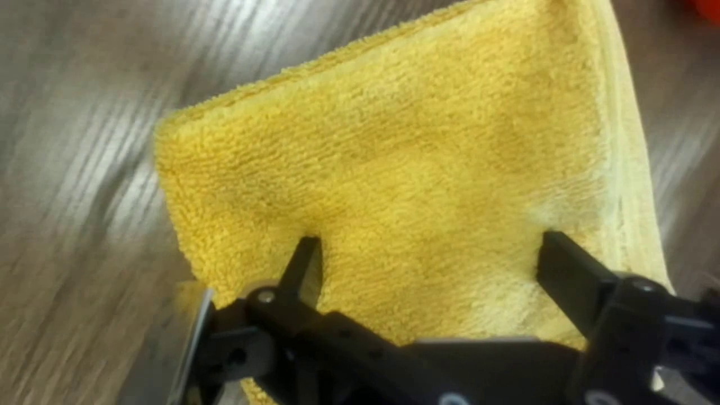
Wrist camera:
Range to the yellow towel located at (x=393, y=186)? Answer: Estimated at 15.3 cm.
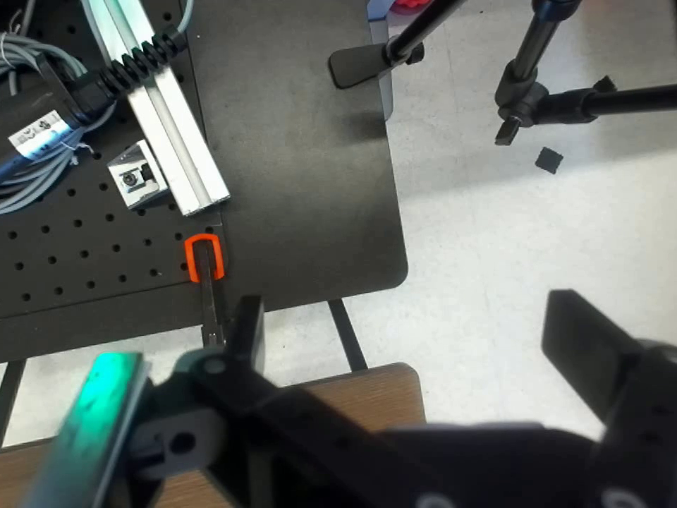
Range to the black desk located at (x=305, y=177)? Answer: Estimated at 44.3 cm.
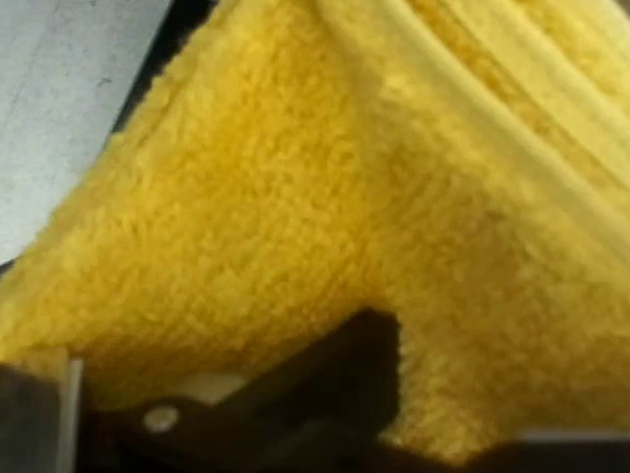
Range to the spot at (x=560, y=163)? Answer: Estimated at 11.8 cm.
